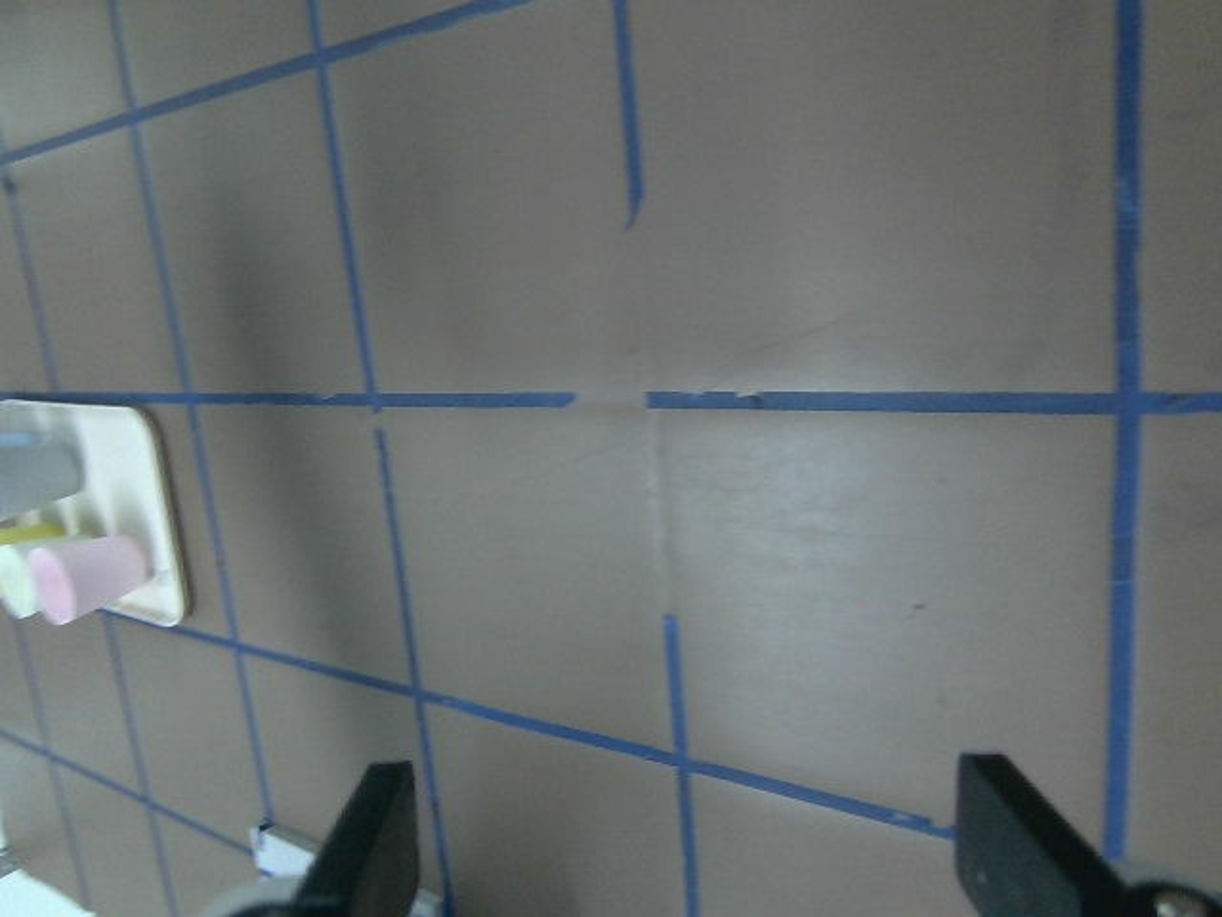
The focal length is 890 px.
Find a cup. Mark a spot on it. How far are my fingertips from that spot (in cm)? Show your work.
Where the fingertips would meet: pixel (680, 778), depth ≈ 16.0 cm
Cup: pixel (86, 574), depth ≈ 85.1 cm
Forward = object depth - fingertip depth = 85.1 - 16.0 = 69.1 cm
Right of the fingertips ≈ -51.9 cm
Down from the fingertips ≈ 5.3 cm
Total distance = √(forward² + right² + down²) = √(69.1² + (-51.9)² + 5.3²) = 86.6 cm
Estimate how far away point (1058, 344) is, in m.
0.406
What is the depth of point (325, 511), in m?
0.722
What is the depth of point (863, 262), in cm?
44.6
